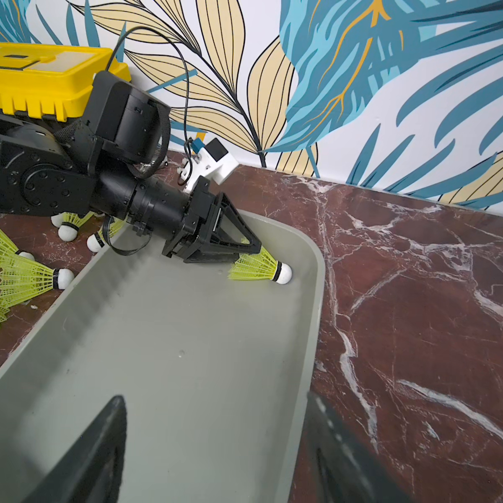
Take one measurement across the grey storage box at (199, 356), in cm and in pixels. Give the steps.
Real size ≈ 27.9 cm
Endpoints: (9, 356), (314, 356)
Size in pixels = 314 - 9 = 305 px
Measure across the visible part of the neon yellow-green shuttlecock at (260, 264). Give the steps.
Real size ≈ 7.2 cm
Endpoints: (234, 262), (290, 267)
Size in pixels = √((290 - 234)² + (267 - 262)²) = 56 px
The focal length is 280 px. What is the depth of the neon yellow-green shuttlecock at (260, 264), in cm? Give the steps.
Depth = focal length × real size / size in pixels = 280 × 7.2 / 56 = 36.0 cm
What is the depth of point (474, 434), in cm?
26.6
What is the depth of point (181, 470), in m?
0.251
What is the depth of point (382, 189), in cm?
54.3
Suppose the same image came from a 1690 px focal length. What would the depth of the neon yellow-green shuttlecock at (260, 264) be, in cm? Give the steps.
Depth = focal length × real size / size in pixels = 1690 × 7.2 / 56 = 217.3 cm
